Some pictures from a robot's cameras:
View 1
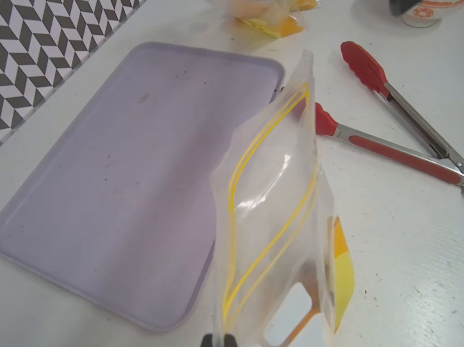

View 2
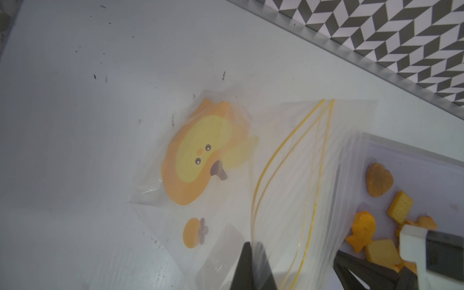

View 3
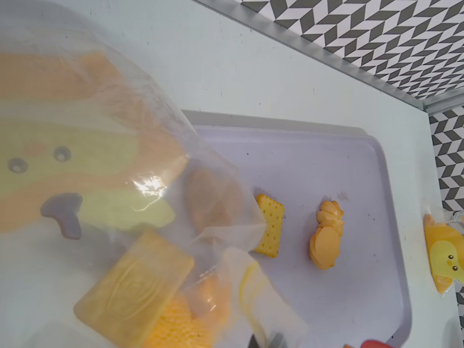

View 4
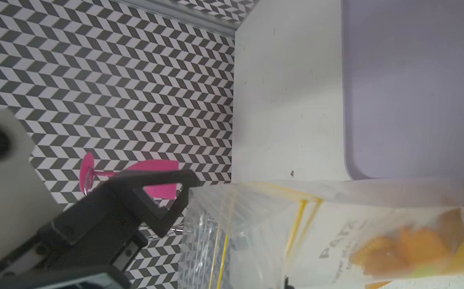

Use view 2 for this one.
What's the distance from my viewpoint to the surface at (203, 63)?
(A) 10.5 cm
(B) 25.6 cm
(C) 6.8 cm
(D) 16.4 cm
B
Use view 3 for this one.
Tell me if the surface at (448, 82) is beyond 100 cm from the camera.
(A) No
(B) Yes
A
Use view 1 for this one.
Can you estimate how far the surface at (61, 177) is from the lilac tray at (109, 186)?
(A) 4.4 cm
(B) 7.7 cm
B
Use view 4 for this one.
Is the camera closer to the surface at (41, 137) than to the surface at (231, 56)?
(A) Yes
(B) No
A
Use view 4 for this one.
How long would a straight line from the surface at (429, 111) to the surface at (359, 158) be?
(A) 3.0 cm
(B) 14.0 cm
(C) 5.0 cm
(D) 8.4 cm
D
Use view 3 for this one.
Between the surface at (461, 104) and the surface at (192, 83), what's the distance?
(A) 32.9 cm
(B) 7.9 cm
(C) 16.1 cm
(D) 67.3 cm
D
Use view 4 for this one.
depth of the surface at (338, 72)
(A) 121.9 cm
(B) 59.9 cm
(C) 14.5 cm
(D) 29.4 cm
D
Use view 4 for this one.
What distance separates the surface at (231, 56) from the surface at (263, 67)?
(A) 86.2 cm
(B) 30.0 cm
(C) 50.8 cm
B
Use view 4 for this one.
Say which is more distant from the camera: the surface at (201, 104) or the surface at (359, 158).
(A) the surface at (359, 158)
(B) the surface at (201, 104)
B
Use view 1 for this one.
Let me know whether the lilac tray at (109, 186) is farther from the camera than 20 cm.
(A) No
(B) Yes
B
